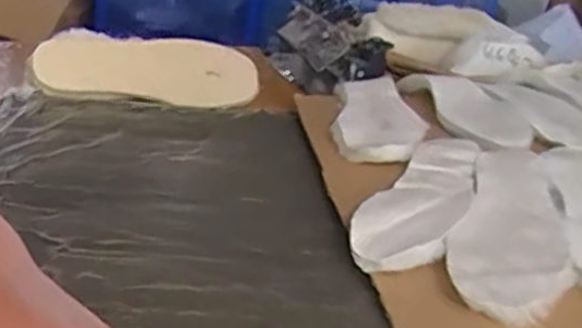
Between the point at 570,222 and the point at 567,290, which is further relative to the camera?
the point at 570,222

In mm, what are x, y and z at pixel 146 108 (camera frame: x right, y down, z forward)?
(-175, -67, 855)

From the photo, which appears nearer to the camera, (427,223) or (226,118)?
(427,223)

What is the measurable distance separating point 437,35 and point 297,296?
2.323 ft

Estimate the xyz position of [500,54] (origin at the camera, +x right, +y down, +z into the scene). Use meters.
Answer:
(0.344, -0.180, 1.156)

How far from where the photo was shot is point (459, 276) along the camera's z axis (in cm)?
55.3

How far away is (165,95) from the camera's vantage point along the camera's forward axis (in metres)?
0.894

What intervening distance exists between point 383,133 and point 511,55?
1.521 ft

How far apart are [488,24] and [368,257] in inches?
29.75

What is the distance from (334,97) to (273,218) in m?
0.279

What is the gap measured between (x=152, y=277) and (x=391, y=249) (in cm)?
19.5

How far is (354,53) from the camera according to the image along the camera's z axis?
99.2 cm

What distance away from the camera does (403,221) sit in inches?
24.42

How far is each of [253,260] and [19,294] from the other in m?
0.333

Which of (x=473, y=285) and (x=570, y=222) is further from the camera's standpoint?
(x=570, y=222)

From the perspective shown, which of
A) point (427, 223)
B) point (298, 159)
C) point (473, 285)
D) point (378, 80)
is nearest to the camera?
point (473, 285)

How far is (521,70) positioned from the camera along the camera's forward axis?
44.53 inches

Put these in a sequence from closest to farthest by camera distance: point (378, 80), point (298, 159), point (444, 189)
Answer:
1. point (444, 189)
2. point (298, 159)
3. point (378, 80)

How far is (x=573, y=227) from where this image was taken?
2.103 feet

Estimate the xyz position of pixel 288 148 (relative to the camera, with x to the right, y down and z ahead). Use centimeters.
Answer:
(-0.3, -1.8, 81.2)

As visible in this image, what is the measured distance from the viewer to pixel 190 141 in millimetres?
801

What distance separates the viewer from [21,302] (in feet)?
0.887

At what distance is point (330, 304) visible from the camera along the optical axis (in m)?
0.552
